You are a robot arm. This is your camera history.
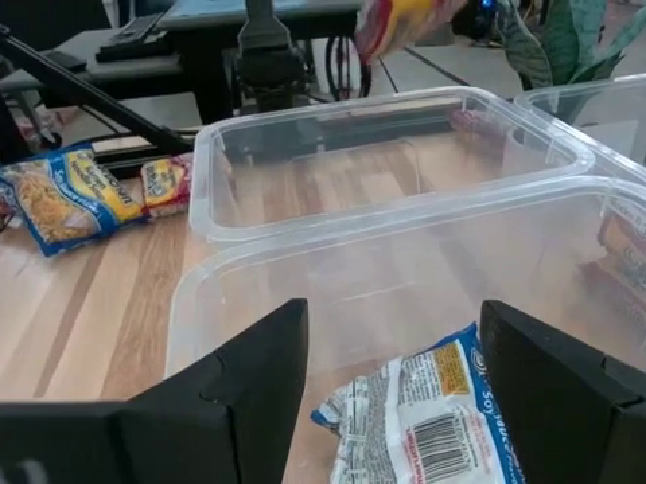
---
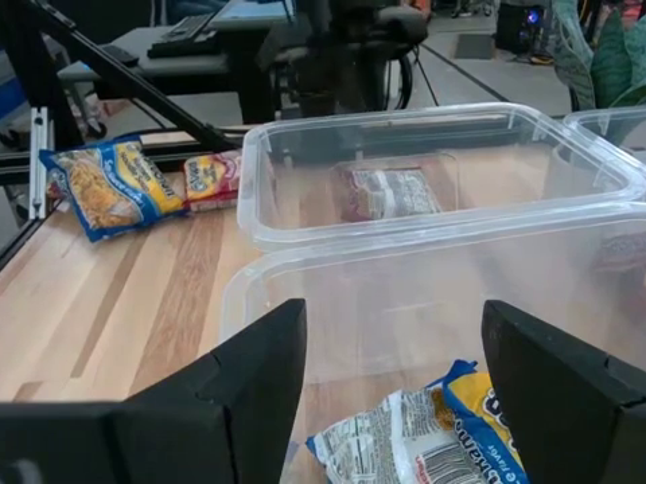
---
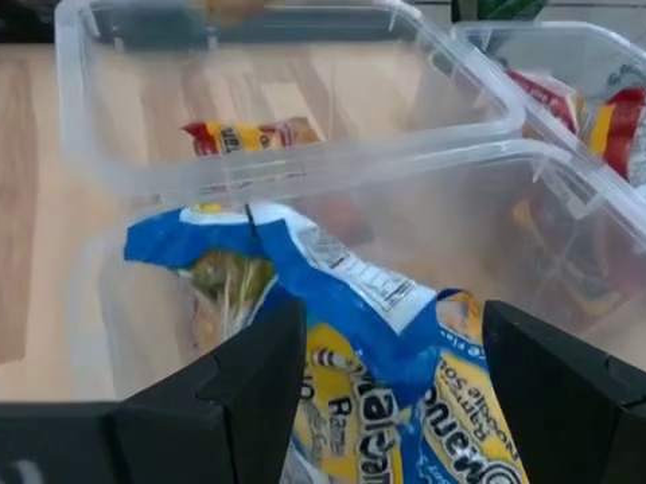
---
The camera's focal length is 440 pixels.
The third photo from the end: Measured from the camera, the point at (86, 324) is 418 millimeters away.
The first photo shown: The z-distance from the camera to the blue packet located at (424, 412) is 220 millimeters.
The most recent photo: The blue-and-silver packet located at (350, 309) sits 131 millimeters from the camera.
